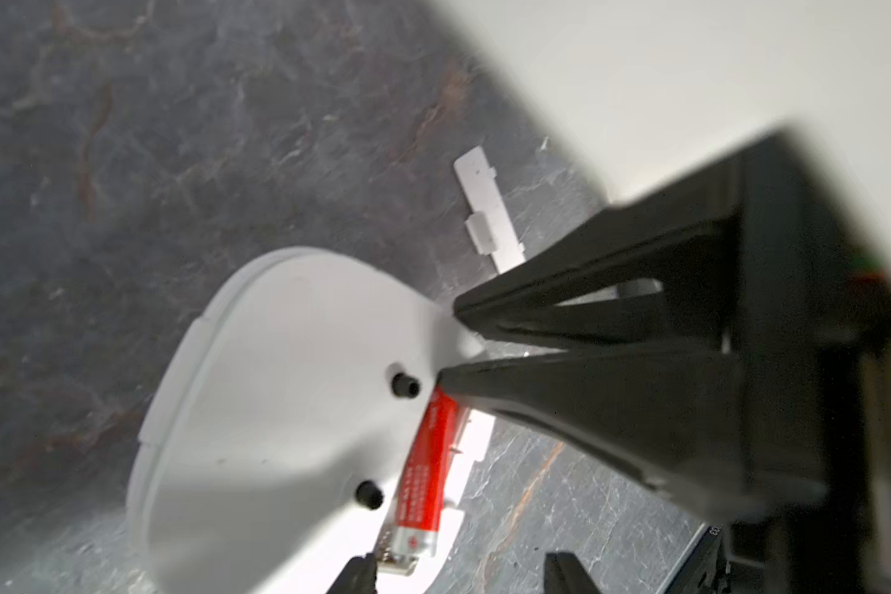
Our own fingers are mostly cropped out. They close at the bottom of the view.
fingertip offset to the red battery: Left: 8 mm, up: 3 mm, forward: 30 mm
